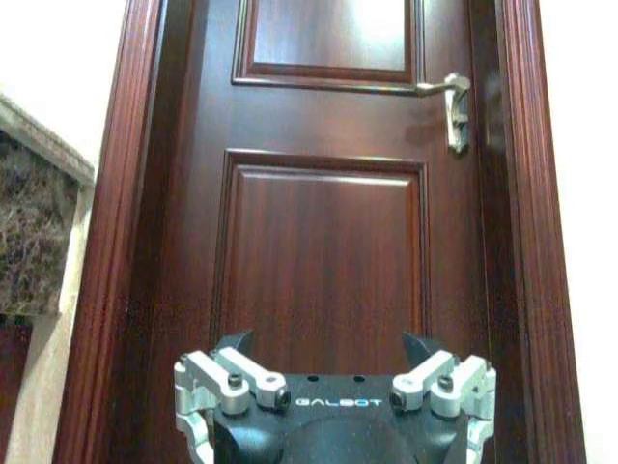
camera depth of the spot at (549, 406): 19.9 inches
Distance (the spot at (549, 406), the spot at (372, 64)): 24.3 inches
lens-to-spot at (74, 96) distance: 23.1 inches
